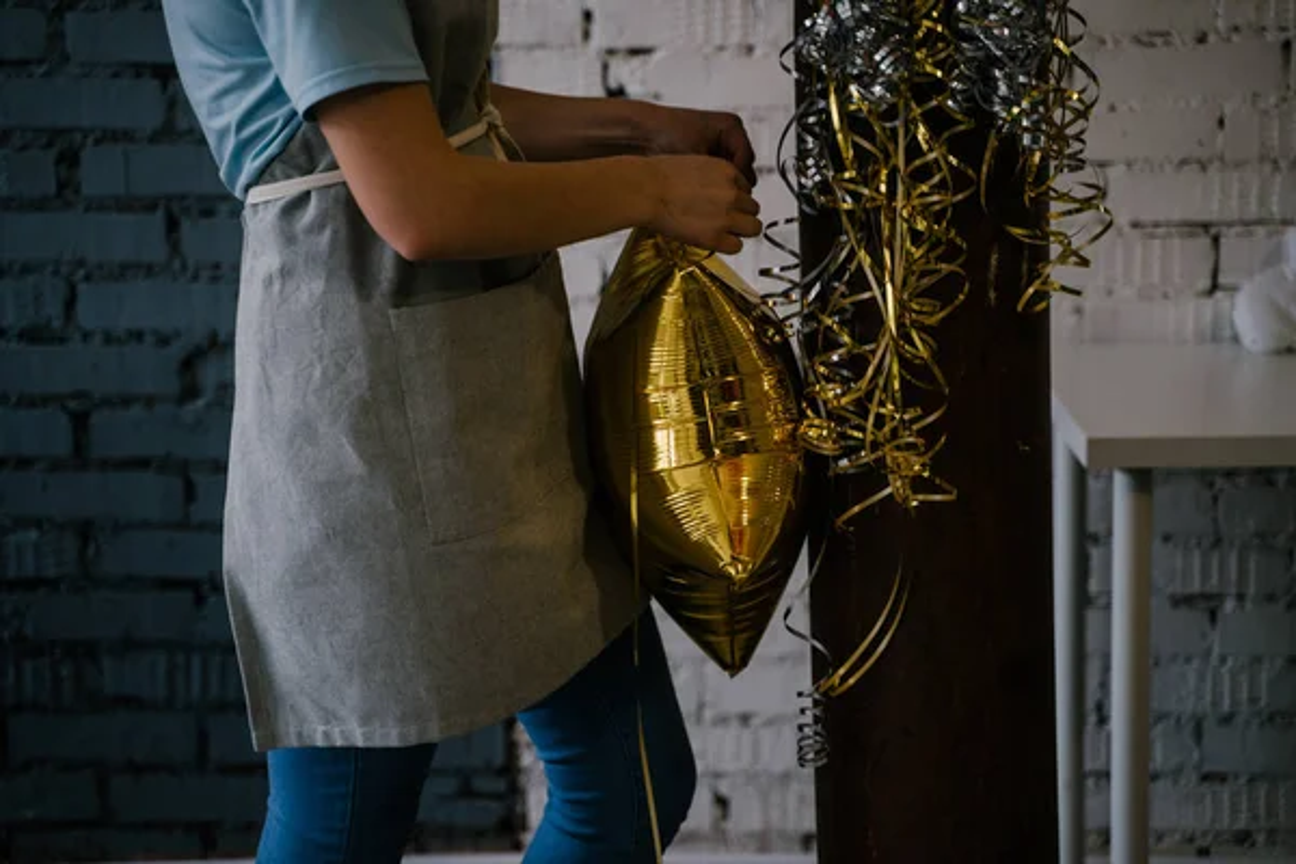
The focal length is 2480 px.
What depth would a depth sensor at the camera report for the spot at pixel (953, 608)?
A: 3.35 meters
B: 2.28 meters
B

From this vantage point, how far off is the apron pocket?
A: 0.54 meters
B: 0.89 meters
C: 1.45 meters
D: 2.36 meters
D

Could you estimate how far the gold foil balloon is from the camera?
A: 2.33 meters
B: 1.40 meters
A

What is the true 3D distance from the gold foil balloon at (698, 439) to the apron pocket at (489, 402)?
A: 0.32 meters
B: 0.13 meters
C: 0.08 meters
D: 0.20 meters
D

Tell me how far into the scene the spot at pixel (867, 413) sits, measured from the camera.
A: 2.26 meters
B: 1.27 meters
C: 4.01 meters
A

